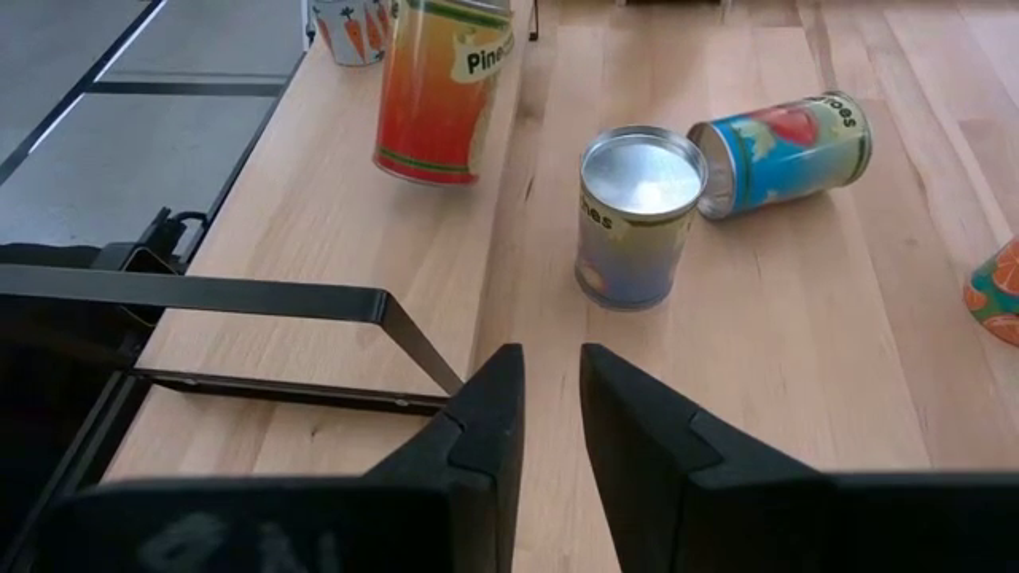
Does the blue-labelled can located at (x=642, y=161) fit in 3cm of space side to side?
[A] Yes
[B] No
[B]

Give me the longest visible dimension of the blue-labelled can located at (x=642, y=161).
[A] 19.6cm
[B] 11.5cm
[B]

